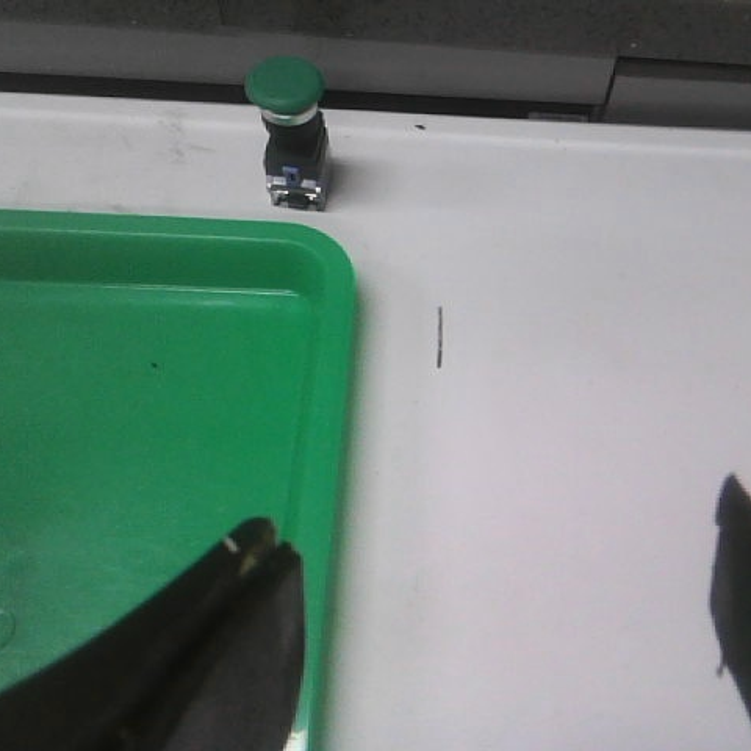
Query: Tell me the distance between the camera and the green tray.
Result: Its depth is about 37.5 centimeters.
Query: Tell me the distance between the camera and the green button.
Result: Its depth is about 37.8 centimeters.
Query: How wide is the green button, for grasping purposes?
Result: 3.7 centimeters
